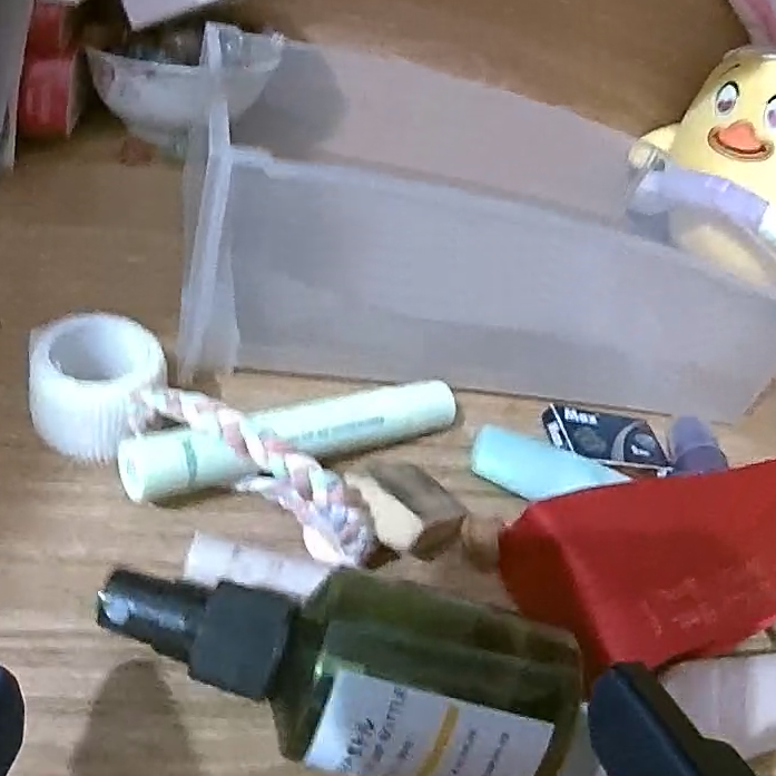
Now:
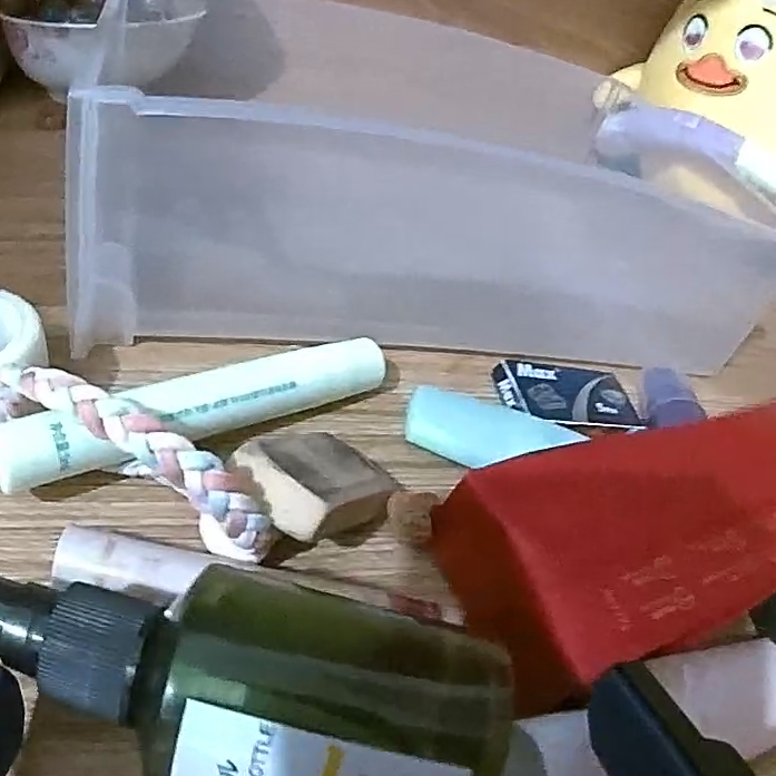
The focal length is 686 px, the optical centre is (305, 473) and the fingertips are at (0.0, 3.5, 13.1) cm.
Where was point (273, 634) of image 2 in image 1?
[402, 621]
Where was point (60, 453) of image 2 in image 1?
[190, 467]
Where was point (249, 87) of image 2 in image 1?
[315, 130]
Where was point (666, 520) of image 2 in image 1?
[697, 548]
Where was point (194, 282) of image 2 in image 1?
[288, 321]
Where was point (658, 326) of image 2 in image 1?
[686, 377]
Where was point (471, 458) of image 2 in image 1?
[529, 490]
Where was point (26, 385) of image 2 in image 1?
[171, 405]
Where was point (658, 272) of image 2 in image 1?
[686, 327]
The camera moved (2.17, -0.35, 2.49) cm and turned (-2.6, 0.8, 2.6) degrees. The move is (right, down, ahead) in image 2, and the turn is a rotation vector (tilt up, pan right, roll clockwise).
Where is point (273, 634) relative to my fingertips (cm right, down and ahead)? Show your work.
Match in image 1: (402, 621)
Lens distortion: small
With the camera's turn undone = (402, 621) rotated by (2.6, -0.8, -2.6) degrees = (397, 584)
Disparity in x = 397 − 273 = 124 px
Pixels from centre = 397 − 305 = 92 px
Depth = (focal length × move right − pixels from centre × move ahead) / disparity = (686 × 2.17 − 92 × 2.49) / 124 = (1488.62 − 229.08) / 124 = 1259.54 / 124 = 10.2 cm
Right of the camera = (x − centre x) × depth / focal length = (273 − 305) × 10.2 / 686 = -0.5 cm
Down from the camera = (y − centre y) × depth / focal length = (634 − 473) × 10.2 / 686 = 2.4 cm
Offset = (right, down, depth) − fingertips = (-0.5, 2.4, 10.2) − (0.0, 3.5, 13.1) = (-0.5, -1.1, -2.9) cm
Between the fingers? maybe
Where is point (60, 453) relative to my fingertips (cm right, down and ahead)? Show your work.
Match in image 1: (190, 467)
Lens distortion: too large to triangulate
Estimated depth ≈ 14.1 cm
Right of the camera ≈ -5.3 cm
Down from the camera ≈ -0.4 cm
Offset = (right, down, depth) − fingertips = (-5.3, -0.4, 14.1) − (0.0, 3.5, 13.1) = (-5.3, -3.9, 1.0) cm
Between the fingers? no
